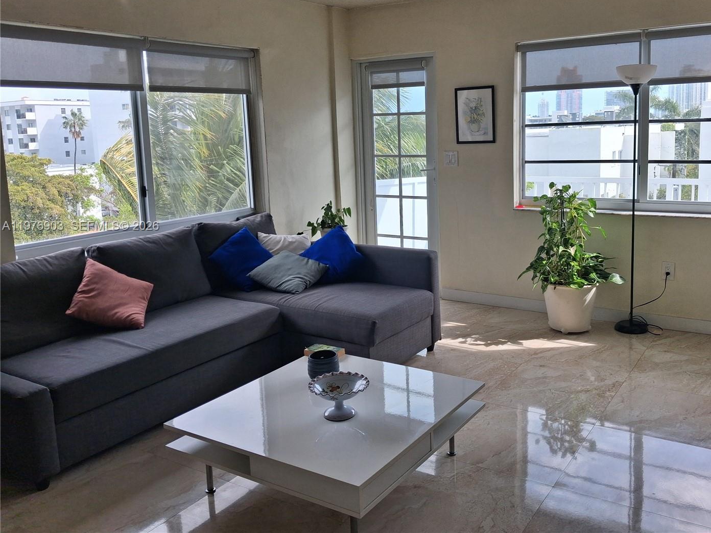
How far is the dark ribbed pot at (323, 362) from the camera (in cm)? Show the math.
Opposite edges: (307, 364), (339, 364)
True size: about 14.6 cm
Size in the image = 339 - 307 = 32 px
Focal length: about 640 px
Distance = focal length * true size / size in the image = 640 * 14.6 / 32 = 292.0 cm
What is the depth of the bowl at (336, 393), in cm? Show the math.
Opposite edges: (308, 385), (368, 385)
True size: about 24.0 cm
Size in the image = 368 - 308 = 60 px
Distance = focal length * true size / size in the image = 640 * 24.0 / 60 = 256.0 cm
